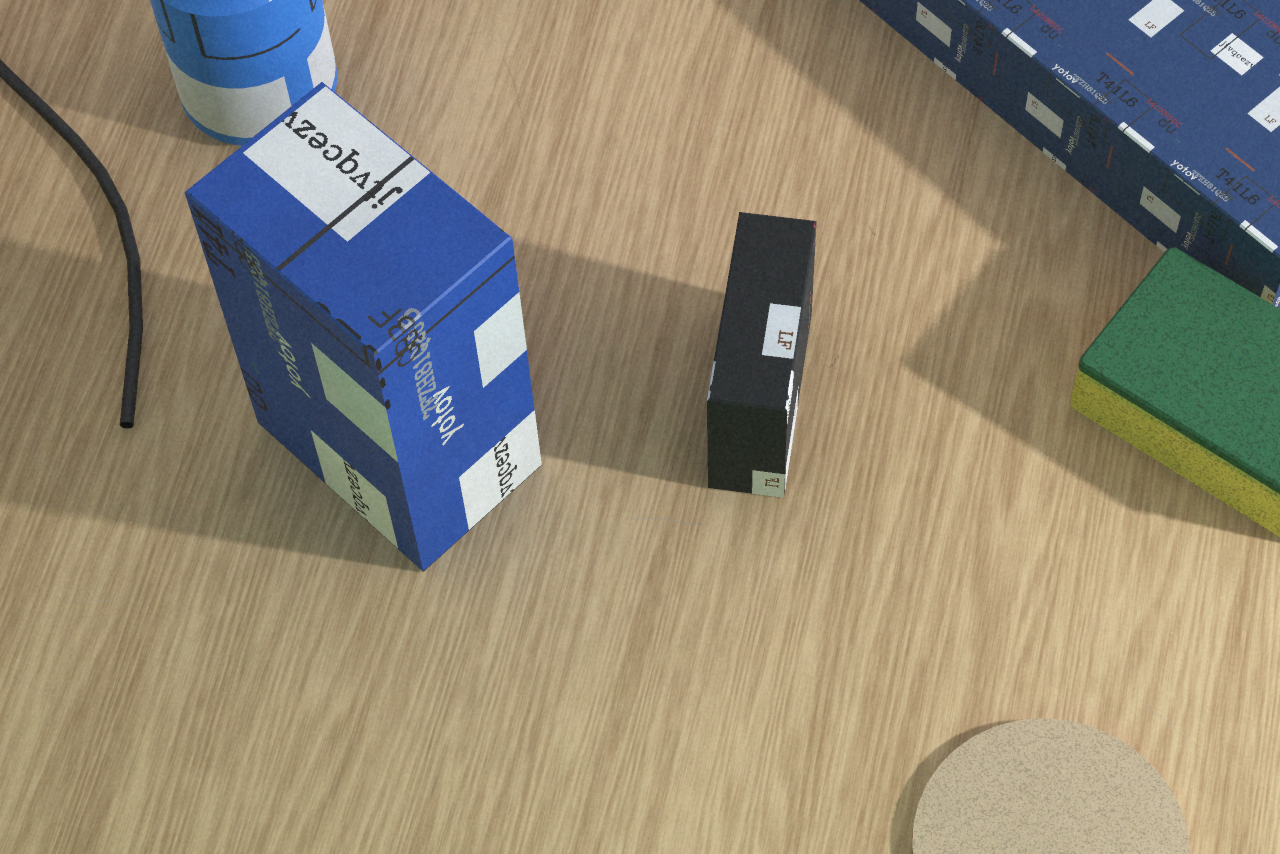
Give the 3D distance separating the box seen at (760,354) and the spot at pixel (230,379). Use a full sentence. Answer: Measured point to point, the box seen at (760,354) and the spot at pixel (230,379) are 0.218 m apart.
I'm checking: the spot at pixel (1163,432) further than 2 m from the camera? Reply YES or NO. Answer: NO.
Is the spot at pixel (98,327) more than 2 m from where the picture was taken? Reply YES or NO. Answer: NO.
